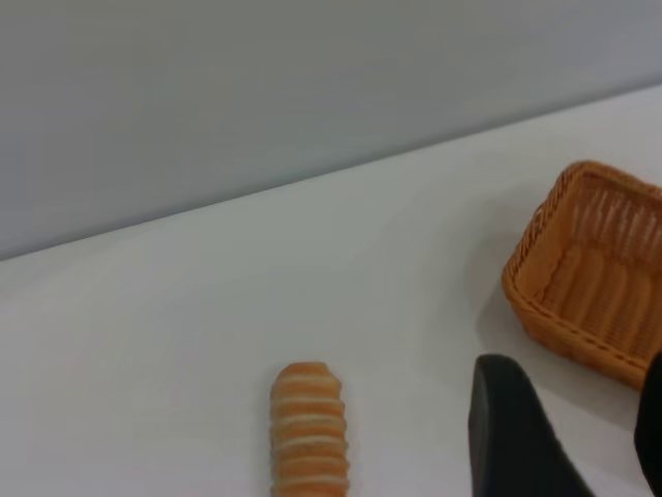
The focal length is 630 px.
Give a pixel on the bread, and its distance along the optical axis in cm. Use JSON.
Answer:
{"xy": [308, 435], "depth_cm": 51.2}

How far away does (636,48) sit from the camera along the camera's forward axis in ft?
2.75

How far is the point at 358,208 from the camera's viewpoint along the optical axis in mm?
729

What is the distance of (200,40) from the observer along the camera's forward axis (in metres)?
0.60

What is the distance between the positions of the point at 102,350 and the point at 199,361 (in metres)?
0.10

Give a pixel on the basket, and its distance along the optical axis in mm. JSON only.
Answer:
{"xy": [595, 290], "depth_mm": 629}

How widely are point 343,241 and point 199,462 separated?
0.28 m

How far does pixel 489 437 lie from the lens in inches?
3.67

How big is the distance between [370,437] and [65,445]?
0.27 meters

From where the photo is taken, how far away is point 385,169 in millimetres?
773

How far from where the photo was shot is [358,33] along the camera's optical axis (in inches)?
26.06

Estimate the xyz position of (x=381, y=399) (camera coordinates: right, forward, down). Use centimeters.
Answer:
(3.9, 57.8, 13.1)

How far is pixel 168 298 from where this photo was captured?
65.2 centimetres

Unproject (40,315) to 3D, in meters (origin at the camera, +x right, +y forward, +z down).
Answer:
(-0.297, 0.639, 0.059)

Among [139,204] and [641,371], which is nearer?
[641,371]

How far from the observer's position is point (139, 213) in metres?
0.74

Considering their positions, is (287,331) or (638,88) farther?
(638,88)

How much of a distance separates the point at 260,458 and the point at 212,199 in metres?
0.34

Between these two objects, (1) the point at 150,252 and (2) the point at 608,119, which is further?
(2) the point at 608,119
